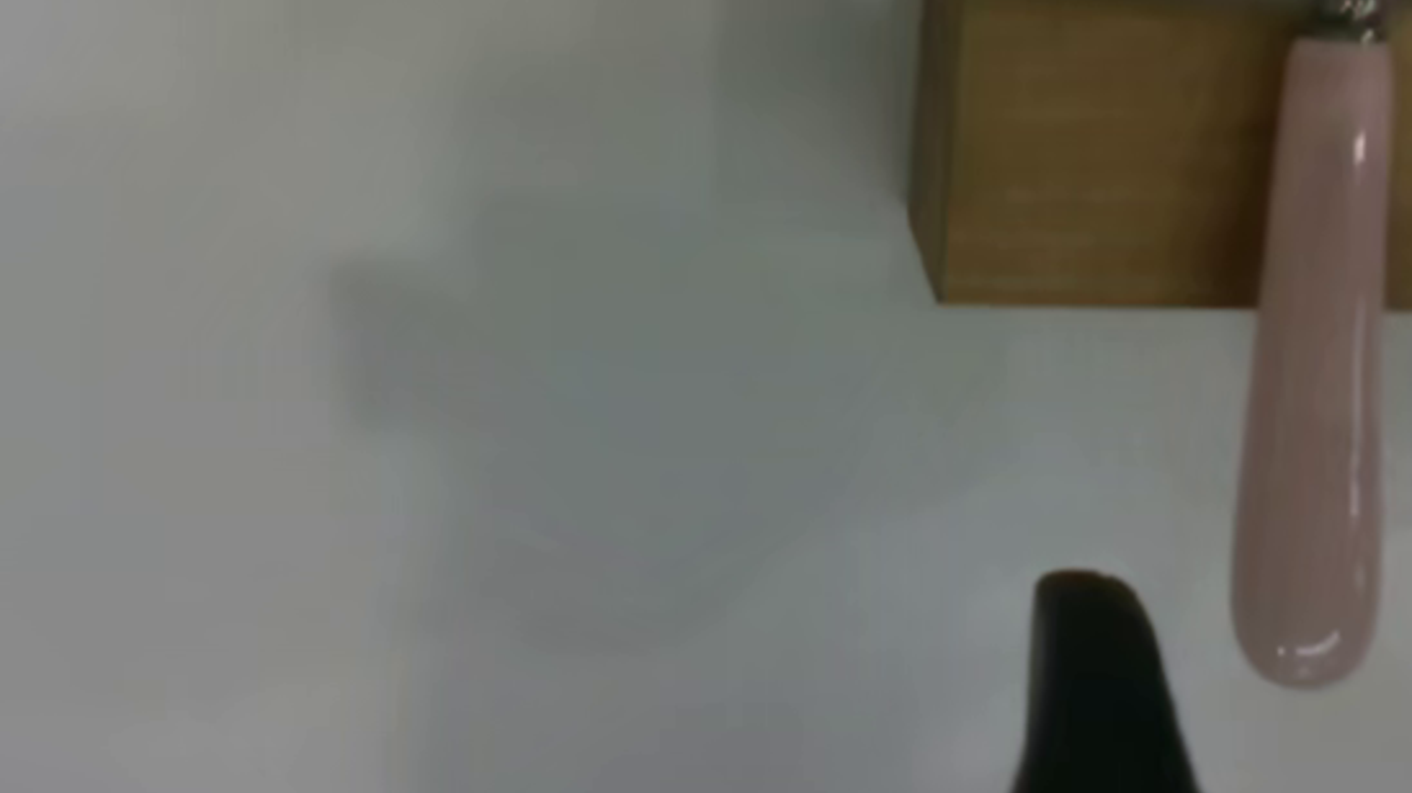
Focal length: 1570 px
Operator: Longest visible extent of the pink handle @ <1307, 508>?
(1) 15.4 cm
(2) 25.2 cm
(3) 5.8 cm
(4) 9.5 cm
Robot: (3) 5.8 cm
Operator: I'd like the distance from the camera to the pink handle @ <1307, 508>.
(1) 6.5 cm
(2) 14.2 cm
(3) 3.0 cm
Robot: (2) 14.2 cm
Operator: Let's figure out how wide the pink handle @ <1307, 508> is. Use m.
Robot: 0.010 m.
